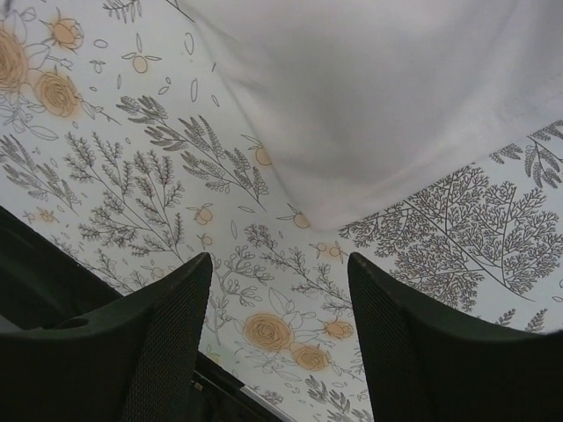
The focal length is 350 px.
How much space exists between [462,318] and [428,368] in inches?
0.69

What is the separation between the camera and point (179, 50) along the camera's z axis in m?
0.192

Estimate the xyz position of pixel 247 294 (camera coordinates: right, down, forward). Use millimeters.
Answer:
(-26, 60, 258)

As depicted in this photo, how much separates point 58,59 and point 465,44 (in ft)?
0.749

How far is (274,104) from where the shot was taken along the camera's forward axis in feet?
0.639

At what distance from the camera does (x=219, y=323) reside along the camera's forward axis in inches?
10.89

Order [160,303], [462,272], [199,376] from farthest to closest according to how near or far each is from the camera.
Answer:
[199,376] → [462,272] → [160,303]

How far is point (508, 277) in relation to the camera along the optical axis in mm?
213

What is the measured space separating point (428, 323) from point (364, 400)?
0.250m

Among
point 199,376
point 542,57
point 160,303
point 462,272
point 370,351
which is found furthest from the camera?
point 199,376

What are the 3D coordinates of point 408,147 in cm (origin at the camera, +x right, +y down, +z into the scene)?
(7.0, -3.7, 19.1)

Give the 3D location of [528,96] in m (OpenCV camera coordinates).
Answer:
(0.122, -0.059, 0.169)

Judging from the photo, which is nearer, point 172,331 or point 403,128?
point 172,331

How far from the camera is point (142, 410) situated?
0.078 meters

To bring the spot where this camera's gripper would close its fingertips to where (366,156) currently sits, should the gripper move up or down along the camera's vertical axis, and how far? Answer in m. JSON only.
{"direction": "up", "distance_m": 0.052}

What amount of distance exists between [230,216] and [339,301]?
98 mm

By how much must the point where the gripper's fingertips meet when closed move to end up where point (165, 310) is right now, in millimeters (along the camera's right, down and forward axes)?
(-30, 7, -57)

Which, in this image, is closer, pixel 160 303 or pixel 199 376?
pixel 160 303

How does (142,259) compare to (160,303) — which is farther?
(142,259)

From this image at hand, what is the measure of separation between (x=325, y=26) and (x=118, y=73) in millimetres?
124

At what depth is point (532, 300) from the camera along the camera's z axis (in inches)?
8.51

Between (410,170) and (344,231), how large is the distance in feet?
0.179

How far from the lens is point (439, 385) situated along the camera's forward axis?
0.063 metres

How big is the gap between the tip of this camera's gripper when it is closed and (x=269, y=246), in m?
0.087

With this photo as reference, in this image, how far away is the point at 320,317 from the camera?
10.03 inches

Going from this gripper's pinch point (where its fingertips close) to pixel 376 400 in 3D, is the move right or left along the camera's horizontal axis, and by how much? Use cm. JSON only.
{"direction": "right", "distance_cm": 3.1}

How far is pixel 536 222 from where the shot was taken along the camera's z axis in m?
0.195
